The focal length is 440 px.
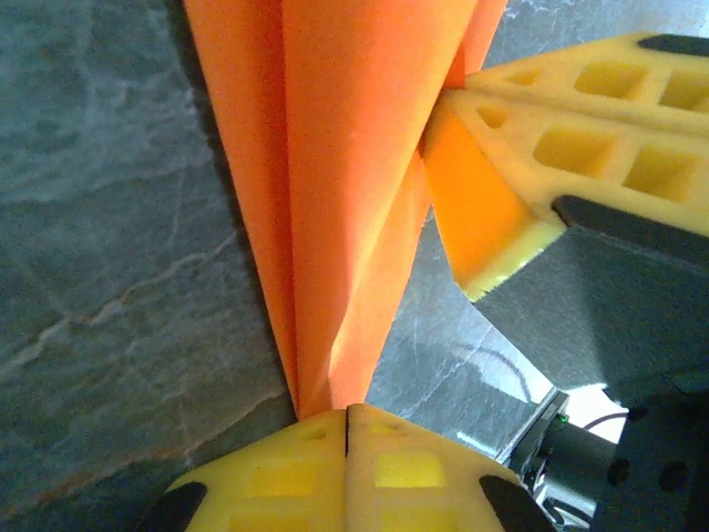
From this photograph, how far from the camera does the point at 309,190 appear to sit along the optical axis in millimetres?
62

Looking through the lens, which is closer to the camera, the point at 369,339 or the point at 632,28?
the point at 369,339

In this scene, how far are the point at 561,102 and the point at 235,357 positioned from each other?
0.069 m

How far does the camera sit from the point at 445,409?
16.2cm

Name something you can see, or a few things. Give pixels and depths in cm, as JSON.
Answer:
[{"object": "orange paper", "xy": [342, 188], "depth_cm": 6.3}]

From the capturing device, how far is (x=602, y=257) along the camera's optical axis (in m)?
0.061

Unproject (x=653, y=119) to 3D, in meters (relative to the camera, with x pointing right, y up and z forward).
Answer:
(0.048, 0.023, 0.068)

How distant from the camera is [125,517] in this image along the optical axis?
60mm

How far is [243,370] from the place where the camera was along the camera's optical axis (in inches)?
2.76

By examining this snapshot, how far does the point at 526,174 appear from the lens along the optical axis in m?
0.067

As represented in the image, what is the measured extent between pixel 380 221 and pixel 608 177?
35 mm

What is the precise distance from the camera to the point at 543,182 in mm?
66

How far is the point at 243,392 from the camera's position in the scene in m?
0.072

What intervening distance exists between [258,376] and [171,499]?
0.85 inches

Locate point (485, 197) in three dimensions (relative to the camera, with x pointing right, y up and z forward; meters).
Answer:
(0.023, 0.012, 0.073)

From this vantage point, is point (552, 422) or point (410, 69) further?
point (552, 422)

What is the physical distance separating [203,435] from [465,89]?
0.247 feet

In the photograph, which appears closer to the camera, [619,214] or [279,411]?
[619,214]
